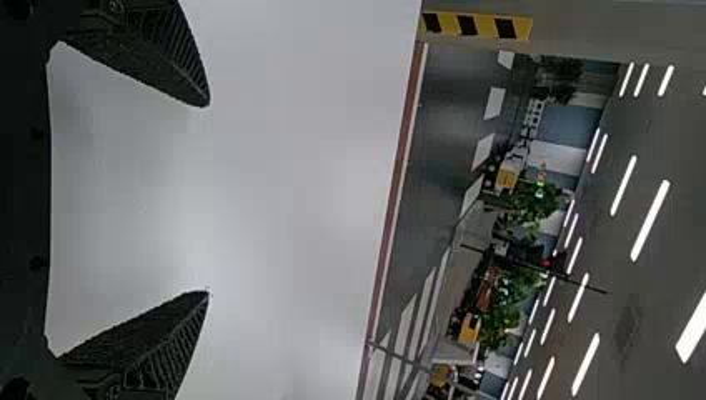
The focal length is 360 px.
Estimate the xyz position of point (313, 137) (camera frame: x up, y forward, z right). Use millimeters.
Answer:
(58, 343, -37)

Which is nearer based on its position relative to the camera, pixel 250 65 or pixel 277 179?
pixel 250 65

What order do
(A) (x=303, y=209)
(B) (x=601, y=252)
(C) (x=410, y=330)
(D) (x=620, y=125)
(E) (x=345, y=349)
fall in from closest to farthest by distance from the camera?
1. (A) (x=303, y=209)
2. (E) (x=345, y=349)
3. (C) (x=410, y=330)
4. (B) (x=601, y=252)
5. (D) (x=620, y=125)

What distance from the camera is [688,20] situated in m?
1.448

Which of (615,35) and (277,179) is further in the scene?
(615,35)

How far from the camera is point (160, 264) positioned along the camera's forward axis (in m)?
0.228

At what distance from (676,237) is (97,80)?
5.846m

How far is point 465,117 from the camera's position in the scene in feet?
15.840

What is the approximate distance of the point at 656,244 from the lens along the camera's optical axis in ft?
15.876

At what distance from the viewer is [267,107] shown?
276 mm

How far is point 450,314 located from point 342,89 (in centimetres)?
894.4

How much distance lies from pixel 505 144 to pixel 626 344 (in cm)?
576.4

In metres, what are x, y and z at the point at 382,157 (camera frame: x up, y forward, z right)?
(0.057, 0.500, 0.040)

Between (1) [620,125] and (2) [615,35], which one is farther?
(1) [620,125]

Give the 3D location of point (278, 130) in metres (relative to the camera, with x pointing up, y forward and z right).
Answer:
(0.055, 0.295, -0.061)

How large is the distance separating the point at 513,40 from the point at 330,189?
186.3 cm

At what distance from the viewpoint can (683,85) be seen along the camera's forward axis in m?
5.699

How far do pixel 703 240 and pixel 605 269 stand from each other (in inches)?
124.31

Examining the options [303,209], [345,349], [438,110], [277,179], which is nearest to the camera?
[277,179]

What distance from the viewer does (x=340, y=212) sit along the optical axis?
43.7 cm

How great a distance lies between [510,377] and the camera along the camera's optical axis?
9.941 m

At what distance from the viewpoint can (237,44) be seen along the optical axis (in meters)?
0.235

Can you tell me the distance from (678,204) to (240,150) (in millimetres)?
6079
